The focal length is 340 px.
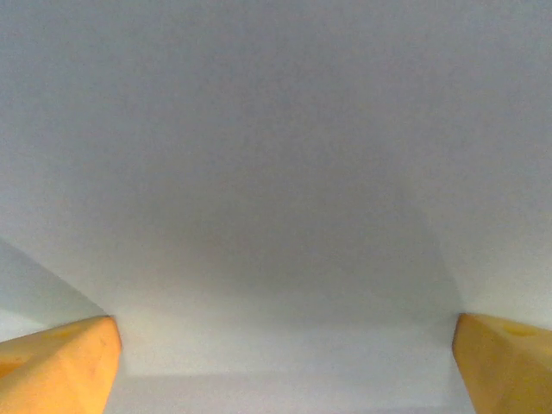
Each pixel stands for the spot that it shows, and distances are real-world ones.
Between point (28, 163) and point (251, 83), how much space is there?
0.176 feet

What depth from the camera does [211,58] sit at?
66 mm

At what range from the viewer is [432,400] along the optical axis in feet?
0.334

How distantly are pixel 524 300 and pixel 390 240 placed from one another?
1.63 inches

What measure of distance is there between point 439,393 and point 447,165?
0.234 ft

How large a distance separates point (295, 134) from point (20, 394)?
0.234 ft

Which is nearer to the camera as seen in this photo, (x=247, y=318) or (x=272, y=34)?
(x=272, y=34)

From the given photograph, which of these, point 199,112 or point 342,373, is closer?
point 199,112

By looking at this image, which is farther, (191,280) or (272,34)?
(191,280)

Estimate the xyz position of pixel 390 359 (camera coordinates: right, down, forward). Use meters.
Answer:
(0.031, 0.043, 0.096)

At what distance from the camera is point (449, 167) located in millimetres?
74

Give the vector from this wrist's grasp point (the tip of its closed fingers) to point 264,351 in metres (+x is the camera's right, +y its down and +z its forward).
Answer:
(-0.006, 0.006, 0.002)

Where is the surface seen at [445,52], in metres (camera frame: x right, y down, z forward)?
(0.032, -0.030, 0.065)

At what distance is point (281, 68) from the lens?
67mm

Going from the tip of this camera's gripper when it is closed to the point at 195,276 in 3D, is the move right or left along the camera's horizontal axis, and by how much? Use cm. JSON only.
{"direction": "left", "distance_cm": 2.3}

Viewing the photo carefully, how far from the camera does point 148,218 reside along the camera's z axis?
0.080 m

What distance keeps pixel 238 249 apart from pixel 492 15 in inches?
2.80

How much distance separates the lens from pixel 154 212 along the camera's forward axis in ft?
0.260

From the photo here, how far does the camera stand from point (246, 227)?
0.264ft

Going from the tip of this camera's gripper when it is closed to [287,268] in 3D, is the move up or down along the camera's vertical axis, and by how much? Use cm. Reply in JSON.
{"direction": "up", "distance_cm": 2.0}

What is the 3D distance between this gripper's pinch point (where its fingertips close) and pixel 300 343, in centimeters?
0.5

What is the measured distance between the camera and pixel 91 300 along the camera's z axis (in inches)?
3.52

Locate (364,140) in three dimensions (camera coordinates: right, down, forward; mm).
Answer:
(18, -14, 72)

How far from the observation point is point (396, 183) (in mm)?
76

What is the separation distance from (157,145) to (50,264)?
0.145 ft
